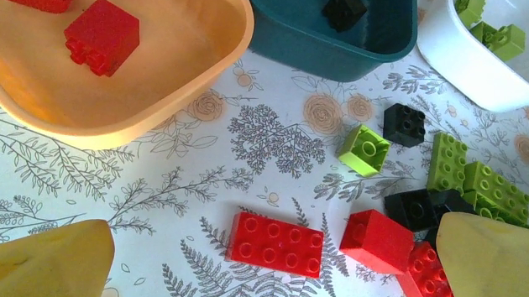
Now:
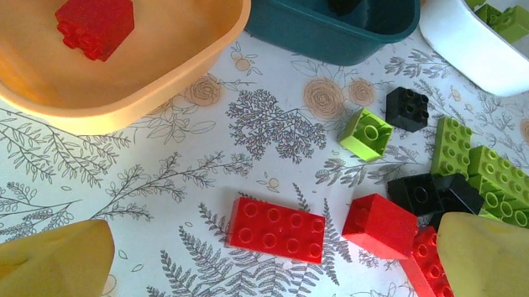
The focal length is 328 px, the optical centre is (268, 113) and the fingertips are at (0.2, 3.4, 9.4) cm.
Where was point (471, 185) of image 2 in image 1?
[466, 201]
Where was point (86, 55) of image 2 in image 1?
[93, 71]
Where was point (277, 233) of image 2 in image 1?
[276, 247]
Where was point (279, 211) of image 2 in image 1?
[278, 226]
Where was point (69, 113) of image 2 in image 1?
[77, 132]
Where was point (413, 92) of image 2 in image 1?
[410, 109]
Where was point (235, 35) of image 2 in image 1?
[238, 55]
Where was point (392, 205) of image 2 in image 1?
[389, 221]
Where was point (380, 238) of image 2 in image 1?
[377, 253]
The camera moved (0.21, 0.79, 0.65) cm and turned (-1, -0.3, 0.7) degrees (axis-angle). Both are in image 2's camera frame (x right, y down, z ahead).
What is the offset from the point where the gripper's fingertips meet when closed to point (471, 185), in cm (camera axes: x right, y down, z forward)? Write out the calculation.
Same point in image 1: (466, 201)
Lens distortion: small
Without the rotation = (466, 201) rotated by (1, 0.3, -0.7) degrees = (468, 193)
Shift in y = 193 - 185 = 8 px, too small to triangulate
Depth ≈ 26.7 cm
Right of the camera ≈ 16.7 cm
Down from the camera ≈ 5.9 cm
Offset = (right, down, depth) - fingertips = (16.7, 5.9, 26.7) - (0.2, 3.4, 9.4) = (16.5, 2.5, 17.3) cm
If I closed now, would that point be between the fingertips? no
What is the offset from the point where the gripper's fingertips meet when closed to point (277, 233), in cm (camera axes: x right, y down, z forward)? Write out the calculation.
Same point in image 1: (276, 247)
Lens distortion: small
Without the rotation = (276, 247) rotated by (1, 0.3, -0.7) degrees = (279, 240)
Shift in y = 240 - 233 = 7 px, too small to triangulate
Depth ≈ 21.5 cm
Right of the camera = (x - centre x) × depth / focal length = (277 - 268) × 21.5 / 328 = 0.6 cm
Down from the camera = (y - centre y) × depth / focal length = (233 - 113) × 21.5 / 328 = 7.9 cm
Offset = (right, down, depth) - fingertips = (0.6, 7.9, 21.5) - (0.2, 3.4, 9.4) = (0.4, 4.5, 12.1) cm
If I closed now, would that point be between the fingertips? no
